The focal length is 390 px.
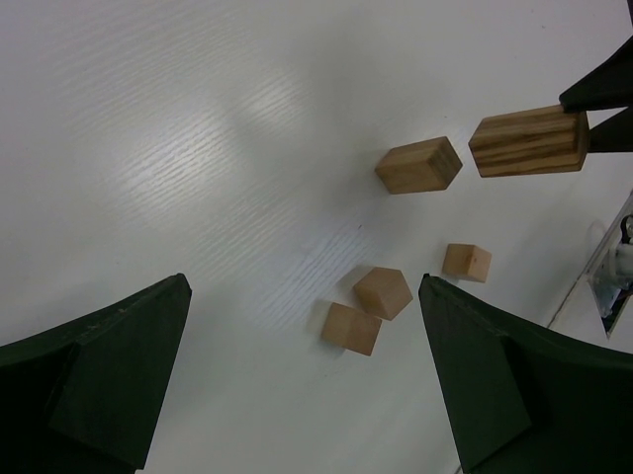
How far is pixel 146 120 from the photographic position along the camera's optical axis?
0.231m

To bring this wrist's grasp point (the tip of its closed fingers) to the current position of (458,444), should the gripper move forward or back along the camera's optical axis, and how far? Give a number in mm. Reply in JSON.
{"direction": "back", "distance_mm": 36}

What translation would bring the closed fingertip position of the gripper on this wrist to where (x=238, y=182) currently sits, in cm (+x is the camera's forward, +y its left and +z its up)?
(11.5, 4.9, 5.6)

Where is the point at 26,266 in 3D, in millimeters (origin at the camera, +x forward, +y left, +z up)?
(202, 155, -15)

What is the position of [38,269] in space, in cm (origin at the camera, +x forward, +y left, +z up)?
(20.5, 15.1, -1.7)

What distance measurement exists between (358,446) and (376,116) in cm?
28.2

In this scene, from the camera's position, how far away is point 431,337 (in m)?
0.139

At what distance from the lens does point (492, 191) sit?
1.368 ft

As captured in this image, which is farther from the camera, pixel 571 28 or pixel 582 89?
pixel 571 28

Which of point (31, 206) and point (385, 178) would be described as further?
point (385, 178)

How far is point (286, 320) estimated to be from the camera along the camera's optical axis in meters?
0.287

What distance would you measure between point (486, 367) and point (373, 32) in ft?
1.007

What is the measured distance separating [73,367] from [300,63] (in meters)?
0.260

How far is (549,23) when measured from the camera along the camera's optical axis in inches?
18.45

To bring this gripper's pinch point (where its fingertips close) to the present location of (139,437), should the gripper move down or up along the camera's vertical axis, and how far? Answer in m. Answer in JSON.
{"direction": "down", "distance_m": 0.040}

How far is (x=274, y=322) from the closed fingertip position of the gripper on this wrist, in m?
0.142

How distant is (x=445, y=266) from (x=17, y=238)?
33.3 centimetres

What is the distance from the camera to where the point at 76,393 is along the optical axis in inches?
3.27

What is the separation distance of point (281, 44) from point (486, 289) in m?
0.317

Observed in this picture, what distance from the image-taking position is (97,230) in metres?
0.219

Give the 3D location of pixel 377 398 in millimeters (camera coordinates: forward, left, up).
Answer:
(337, -50, -141)

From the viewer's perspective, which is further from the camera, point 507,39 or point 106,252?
point 507,39

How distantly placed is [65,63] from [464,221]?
1.145ft

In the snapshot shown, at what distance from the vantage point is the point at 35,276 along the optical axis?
20.4 centimetres

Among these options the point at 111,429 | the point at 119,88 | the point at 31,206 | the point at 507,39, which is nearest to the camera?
the point at 111,429

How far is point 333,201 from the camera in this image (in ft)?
1.005

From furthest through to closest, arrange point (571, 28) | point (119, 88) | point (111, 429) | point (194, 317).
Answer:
point (571, 28), point (194, 317), point (119, 88), point (111, 429)
